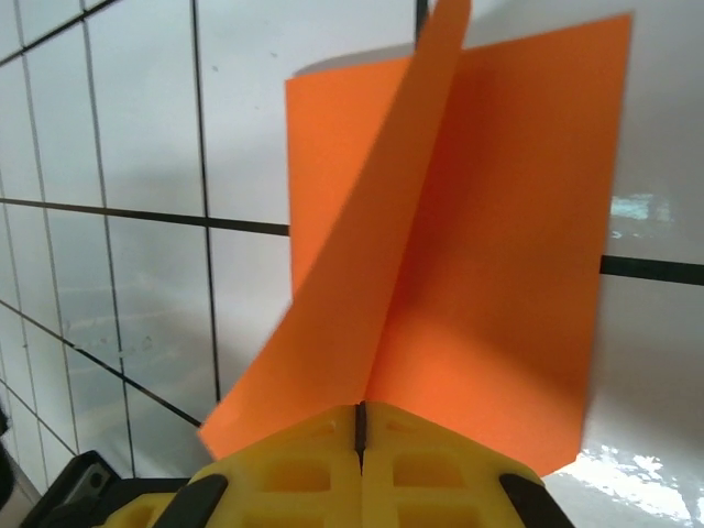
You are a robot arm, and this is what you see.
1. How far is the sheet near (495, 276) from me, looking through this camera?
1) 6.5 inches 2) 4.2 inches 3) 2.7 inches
2
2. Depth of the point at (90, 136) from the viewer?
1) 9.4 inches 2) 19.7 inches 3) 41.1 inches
1
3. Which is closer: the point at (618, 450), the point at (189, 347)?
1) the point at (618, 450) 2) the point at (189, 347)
1
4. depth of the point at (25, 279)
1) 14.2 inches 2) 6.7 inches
1
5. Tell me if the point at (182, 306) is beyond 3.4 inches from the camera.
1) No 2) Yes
2
